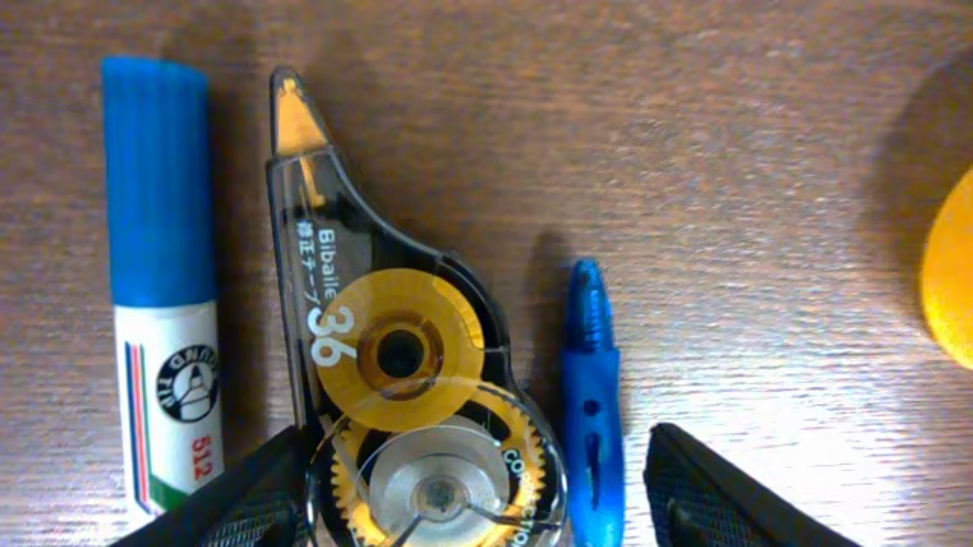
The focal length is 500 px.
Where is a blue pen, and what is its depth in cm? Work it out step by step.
Pixel: (593, 412)
Edge pixels: (564, 403), (617, 401)
Apparent size = sqrt((617 - 564)^2 + (403 - 401)^2) = 53 px
Physical size ≈ 1.0 cm
Depth = focal length * physical size / apparent size = 500 * 1.0 / 53 = 9.4 cm
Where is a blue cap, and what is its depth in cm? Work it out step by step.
Pixel: (157, 128)
Edge pixels: (153, 59), (164, 306)
Apparent size = sqrt((164 - 153)^2 + (306 - 59)^2) = 247 px
Physical size ≈ 3.9 cm
Depth = focal length * physical size / apparent size = 500 * 3.9 / 247 = 7.9 cm
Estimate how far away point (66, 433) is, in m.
0.10
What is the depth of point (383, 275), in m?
0.08
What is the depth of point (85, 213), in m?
0.09
